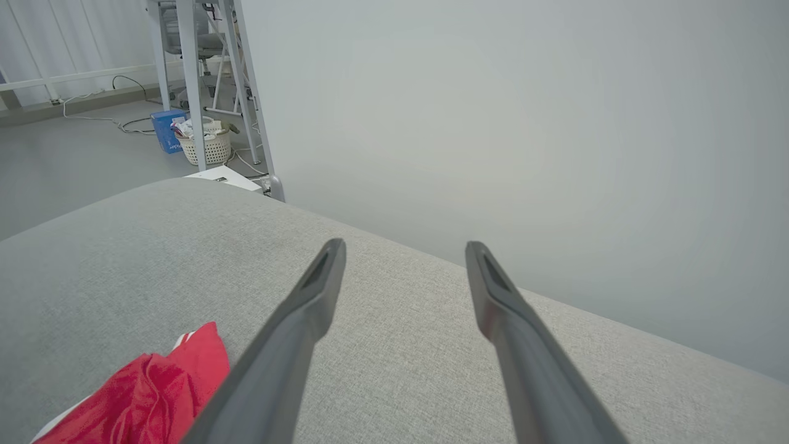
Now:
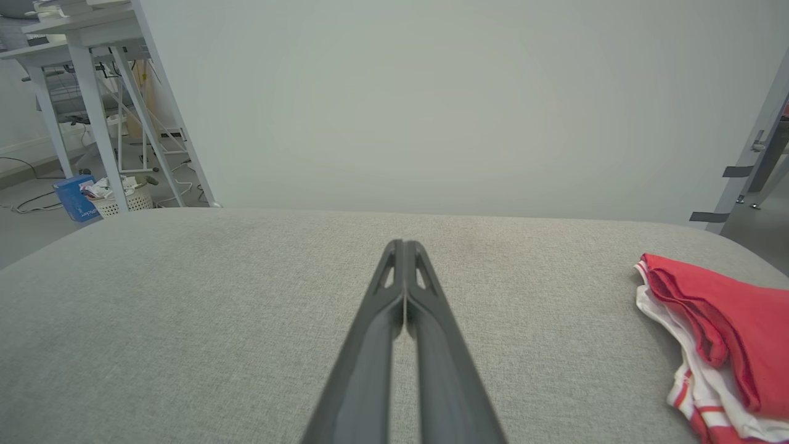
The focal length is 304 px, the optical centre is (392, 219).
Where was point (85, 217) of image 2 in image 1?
[172, 150]
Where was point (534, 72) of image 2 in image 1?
[682, 129]
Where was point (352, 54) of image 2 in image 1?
[443, 55]
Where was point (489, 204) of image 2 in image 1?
[564, 269]
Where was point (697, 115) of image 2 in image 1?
out of view
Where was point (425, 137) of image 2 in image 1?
[507, 172]
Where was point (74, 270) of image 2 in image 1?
[103, 249]
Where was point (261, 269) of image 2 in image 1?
[264, 319]
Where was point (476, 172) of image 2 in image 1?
[560, 230]
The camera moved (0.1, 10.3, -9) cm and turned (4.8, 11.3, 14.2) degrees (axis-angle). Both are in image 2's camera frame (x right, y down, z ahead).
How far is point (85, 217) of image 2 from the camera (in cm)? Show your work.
Same point in image 1: (172, 150)
Lens distortion: too large to triangulate
Depth by eye ≈ 152.6 cm
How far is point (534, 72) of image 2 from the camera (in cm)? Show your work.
Same point in image 1: (682, 129)
Lens distortion: too large to triangulate
Depth by eye ≈ 52.2 cm
